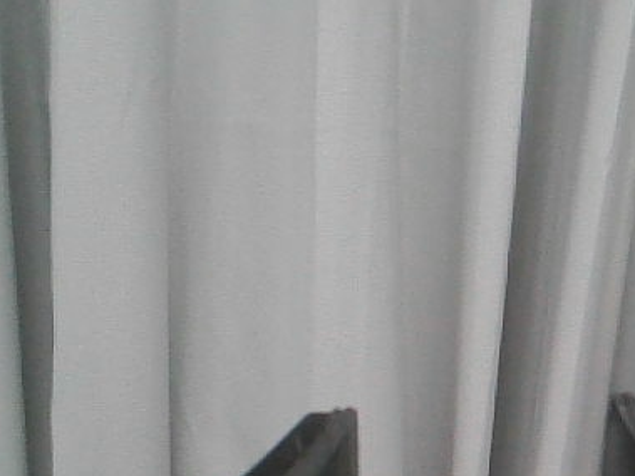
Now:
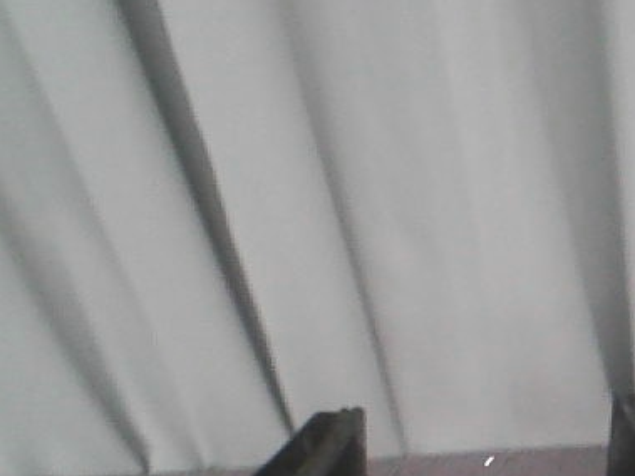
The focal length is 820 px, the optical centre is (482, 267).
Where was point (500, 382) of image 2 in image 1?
out of view
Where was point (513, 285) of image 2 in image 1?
out of view
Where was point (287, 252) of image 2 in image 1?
[106, 453]
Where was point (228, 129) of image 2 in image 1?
[81, 319]
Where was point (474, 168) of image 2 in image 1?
[319, 394]
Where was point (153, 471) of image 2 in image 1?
out of view
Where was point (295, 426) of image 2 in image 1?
out of view
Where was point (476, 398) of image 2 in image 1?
out of view
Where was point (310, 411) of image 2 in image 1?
out of view
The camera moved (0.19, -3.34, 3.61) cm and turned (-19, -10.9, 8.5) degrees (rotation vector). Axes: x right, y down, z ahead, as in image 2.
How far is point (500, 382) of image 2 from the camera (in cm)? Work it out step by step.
Match in image 1: out of view, so can't triangulate
Depth by eye: about 69.5 cm
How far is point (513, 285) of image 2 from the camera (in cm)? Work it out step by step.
Match in image 1: out of view, so can't triangulate
Depth by eye: about 64.2 cm
